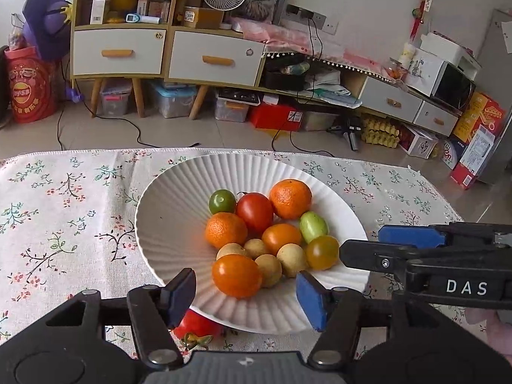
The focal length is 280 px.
Estimate depth: the orange tomato at (x=236, y=275). Reply in plain English.
Roughly 0.183 m from the viewpoint.
From this photo, how wide is the orange tomato at (x=236, y=275)? Reply in plain English.
I'd put it at 0.034 m.
Taking depth into account, what's the distance between the red tomato at (x=255, y=209) and the white plate at (x=172, y=212)? Reply in plain English.
It's about 0.075 m.
